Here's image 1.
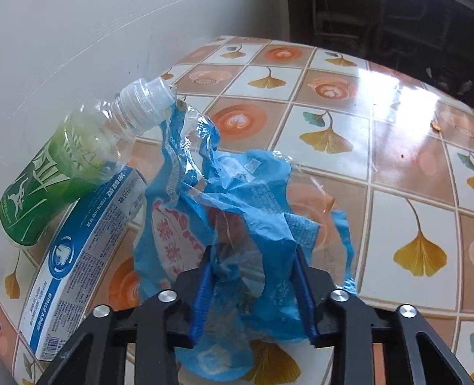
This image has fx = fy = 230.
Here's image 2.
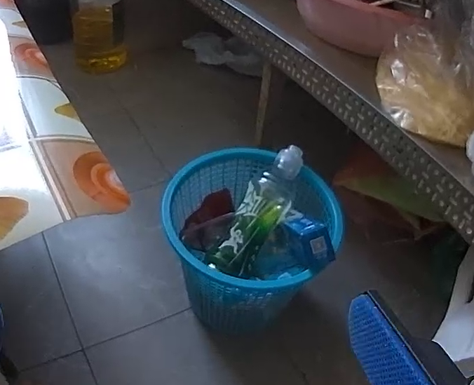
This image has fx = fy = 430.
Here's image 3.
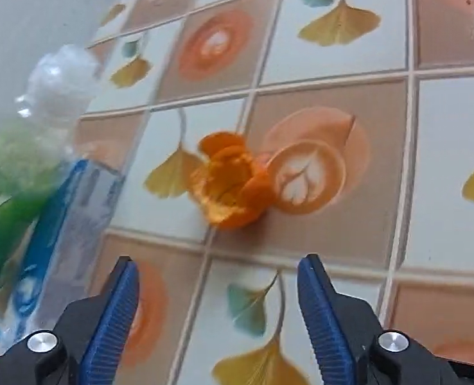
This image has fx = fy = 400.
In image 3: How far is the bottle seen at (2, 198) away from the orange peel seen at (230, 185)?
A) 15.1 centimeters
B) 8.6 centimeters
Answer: A
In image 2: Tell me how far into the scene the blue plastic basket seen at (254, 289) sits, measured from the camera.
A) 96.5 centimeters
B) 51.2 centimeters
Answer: B
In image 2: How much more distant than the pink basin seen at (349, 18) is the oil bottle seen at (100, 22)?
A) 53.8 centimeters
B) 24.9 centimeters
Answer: A
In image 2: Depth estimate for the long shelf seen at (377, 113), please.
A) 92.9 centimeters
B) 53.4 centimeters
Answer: B
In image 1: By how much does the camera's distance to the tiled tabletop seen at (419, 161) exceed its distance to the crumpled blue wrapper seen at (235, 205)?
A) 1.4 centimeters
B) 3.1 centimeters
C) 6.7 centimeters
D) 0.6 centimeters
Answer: C
